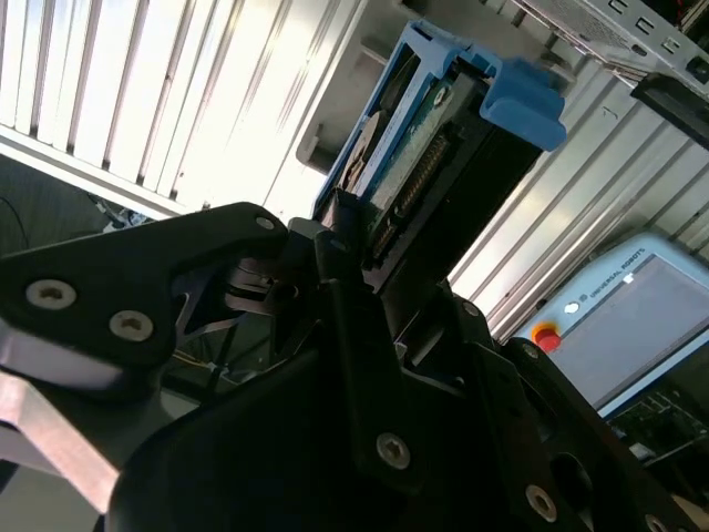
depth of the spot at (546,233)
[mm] 536 millimetres
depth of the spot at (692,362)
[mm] 1734 millimetres
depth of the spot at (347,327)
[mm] 85 millimetres
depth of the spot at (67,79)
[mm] 453 millimetres
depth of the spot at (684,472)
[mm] 1940 millimetres
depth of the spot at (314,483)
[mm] 63 millimetres
